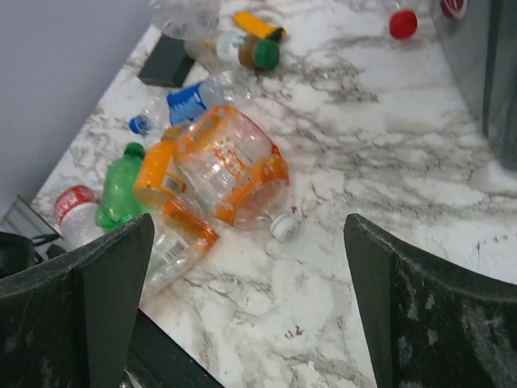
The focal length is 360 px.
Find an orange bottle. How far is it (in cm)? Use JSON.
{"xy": [159, 183], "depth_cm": 47.0}
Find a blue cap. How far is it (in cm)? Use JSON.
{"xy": [141, 124], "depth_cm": 59.7}
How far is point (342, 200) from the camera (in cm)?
40.7
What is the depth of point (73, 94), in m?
0.724
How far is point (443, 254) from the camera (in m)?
0.340
